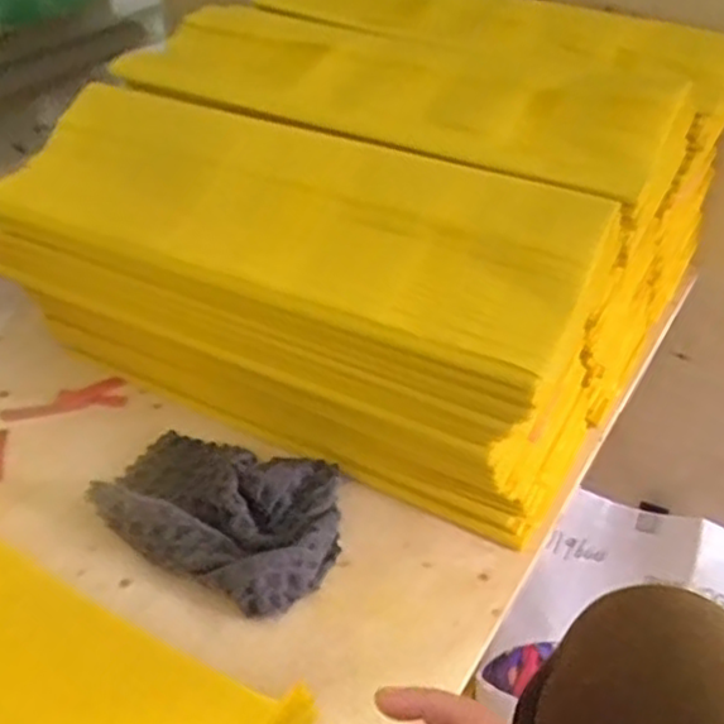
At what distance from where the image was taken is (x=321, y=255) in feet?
1.534

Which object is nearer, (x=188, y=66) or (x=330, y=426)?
(x=330, y=426)

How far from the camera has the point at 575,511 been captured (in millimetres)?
891

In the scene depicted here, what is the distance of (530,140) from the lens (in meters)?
0.511

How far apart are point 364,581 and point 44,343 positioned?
12.11 inches

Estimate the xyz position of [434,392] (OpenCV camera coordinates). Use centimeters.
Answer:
(3.8, 1.6, 44.4)

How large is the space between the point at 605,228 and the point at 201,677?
30.8 centimetres

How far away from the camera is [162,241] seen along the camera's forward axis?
485 millimetres

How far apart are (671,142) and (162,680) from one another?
0.431 metres

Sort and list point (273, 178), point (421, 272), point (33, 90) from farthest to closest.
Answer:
point (33, 90) → point (273, 178) → point (421, 272)

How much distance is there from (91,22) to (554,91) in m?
0.607

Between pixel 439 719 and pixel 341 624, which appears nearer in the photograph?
pixel 439 719

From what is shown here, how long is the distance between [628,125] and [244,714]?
1.278 ft

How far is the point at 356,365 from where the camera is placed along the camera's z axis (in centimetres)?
46.1

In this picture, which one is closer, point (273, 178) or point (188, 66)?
point (273, 178)

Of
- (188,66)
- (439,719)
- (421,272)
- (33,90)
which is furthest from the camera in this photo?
(33,90)

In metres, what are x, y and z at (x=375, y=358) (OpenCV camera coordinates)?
(0.007, -0.002, 0.450)

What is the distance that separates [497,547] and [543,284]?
0.549 feet

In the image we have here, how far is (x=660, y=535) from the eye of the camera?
2.857ft

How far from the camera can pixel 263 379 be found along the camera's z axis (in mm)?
516

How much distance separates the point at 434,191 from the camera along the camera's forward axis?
47.6cm

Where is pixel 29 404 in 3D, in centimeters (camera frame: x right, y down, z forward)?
(-22.9, 3.0, 59.8)

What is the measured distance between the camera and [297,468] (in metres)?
0.521
